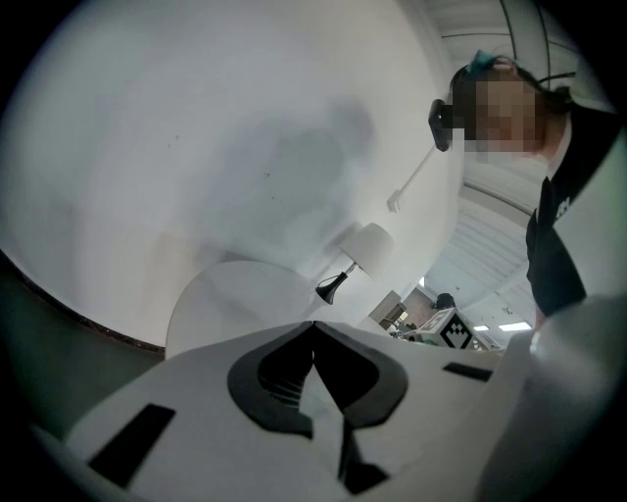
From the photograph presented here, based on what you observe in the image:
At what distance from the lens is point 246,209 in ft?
1.34

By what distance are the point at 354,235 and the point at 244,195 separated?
1.394 ft

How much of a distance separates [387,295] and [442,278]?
11.143 ft

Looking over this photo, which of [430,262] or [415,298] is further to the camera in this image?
[415,298]

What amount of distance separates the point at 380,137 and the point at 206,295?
746 mm

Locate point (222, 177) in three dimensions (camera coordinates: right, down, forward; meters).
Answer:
(-0.238, -0.190, 0.332)

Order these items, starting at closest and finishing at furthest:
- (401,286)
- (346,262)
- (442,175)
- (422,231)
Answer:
(346,262)
(442,175)
(422,231)
(401,286)

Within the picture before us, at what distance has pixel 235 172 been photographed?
0.34 metres

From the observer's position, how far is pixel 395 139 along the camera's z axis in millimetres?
522

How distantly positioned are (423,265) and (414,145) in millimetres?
1586

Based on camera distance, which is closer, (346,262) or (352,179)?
(352,179)

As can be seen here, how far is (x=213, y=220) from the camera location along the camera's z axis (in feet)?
1.22

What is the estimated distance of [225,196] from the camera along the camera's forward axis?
360 mm

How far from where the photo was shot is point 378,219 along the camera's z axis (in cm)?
72.4

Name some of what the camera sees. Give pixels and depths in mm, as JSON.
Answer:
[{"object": "table lamp", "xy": [368, 249], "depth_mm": 530}]

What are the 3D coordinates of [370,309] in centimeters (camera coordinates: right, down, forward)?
(57.8, 59.6, 136.7)

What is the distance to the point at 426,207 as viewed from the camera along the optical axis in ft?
3.13

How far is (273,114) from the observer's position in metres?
0.30
